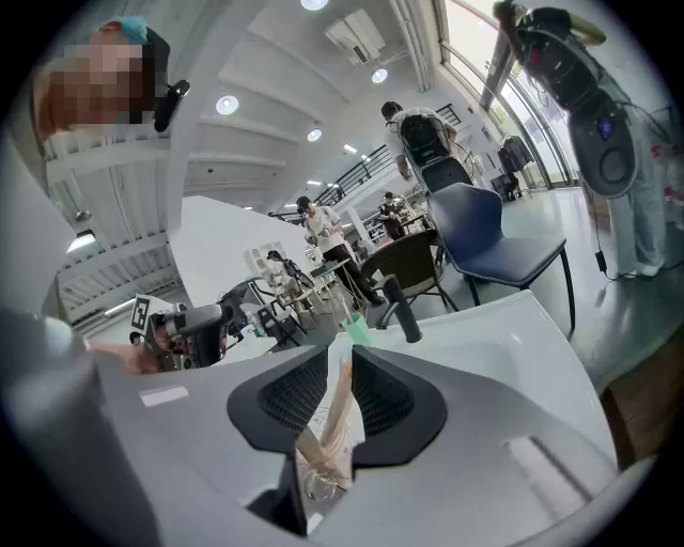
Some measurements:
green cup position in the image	358,329
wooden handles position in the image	no wooden handles visible
